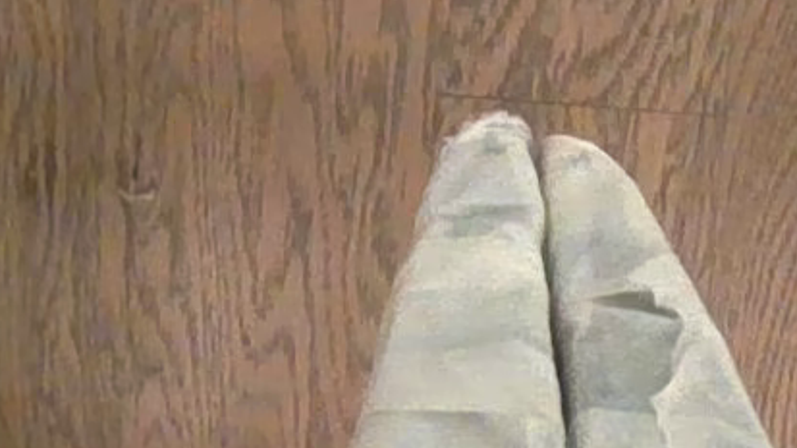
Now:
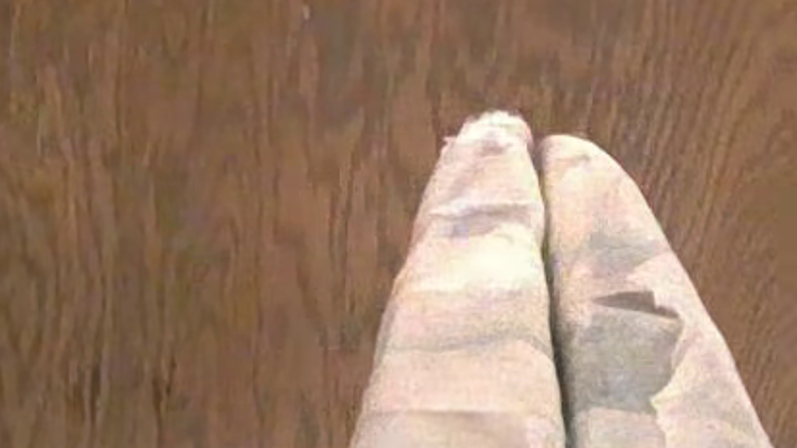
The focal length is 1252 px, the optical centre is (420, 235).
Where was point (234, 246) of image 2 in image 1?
out of view
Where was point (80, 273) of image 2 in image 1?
[22, 30]
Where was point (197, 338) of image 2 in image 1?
[167, 110]
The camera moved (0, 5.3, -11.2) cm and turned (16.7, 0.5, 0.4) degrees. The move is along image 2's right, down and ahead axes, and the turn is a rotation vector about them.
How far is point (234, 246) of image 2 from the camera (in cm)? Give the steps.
Match in image 1: out of view, so can't triangulate
Estimated depth: about 68.1 cm
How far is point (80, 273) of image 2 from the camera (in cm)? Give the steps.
Match in image 1: (22, 30)
Lens distortion: small
Corrected for the turn = (22, 30) rotated by (-16.7, -0.5, -0.4) degrees = (12, 400)
Parallax in y = 400 - 273 = 127 px
Pixels from centre = 400 - 235 = 165 px
Depth = (focal length * move down - pixels from centre * move ahead) / parallax = (1252 * 5.3 - 165 * (-11.2)) / 127 = (6635.6 - (-1848)) / 127 = 8483.6 / 127 = 66.8 cm
